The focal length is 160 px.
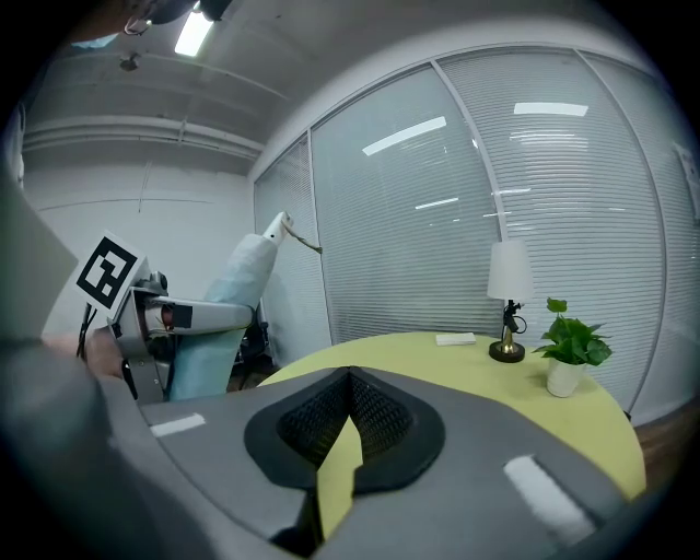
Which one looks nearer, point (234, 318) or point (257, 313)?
point (234, 318)

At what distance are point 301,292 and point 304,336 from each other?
15.92 inches

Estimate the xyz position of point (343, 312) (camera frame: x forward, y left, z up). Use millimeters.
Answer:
(1119, 44, -206)

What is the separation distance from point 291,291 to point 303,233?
1.760 feet

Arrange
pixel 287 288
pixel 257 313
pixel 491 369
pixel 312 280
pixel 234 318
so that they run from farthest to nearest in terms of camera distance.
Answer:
pixel 257 313 → pixel 287 288 → pixel 312 280 → pixel 491 369 → pixel 234 318

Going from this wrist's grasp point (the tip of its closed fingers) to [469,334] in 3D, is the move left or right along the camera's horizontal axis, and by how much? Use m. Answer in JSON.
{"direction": "right", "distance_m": 0.506}

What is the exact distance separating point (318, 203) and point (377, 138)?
60.2 cm

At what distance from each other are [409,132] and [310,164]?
2.636 ft

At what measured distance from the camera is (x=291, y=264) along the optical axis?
141.6cm

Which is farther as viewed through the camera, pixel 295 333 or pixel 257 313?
pixel 257 313

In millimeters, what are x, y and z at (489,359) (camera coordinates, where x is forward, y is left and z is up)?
(424, -462, -257)

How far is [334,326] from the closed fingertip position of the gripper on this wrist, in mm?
1122

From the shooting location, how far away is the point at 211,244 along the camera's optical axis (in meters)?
1.574

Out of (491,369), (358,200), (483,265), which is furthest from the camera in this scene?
(358,200)

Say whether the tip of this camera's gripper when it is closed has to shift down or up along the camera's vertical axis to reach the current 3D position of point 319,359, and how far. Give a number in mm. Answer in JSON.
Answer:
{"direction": "down", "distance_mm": 264}

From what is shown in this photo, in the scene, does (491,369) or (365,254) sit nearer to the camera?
(491,369)

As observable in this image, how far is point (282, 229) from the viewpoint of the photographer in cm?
24.5

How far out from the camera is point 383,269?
3.001ft

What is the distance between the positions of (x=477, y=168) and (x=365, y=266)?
77.5 cm

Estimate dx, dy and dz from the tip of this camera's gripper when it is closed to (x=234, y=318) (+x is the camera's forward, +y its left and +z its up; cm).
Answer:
(3.7, 10.8, 1.7)

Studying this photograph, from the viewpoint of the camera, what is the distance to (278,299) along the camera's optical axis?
162.7cm

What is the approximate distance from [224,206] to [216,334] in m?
2.337

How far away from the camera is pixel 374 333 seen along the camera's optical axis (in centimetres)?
98.8

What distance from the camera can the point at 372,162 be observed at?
86.4 cm

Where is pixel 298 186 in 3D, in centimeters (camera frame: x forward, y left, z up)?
(127.2, 44.9, 82.4)

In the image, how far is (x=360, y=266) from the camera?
100.1 cm

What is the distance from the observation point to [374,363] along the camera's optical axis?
21.99 inches
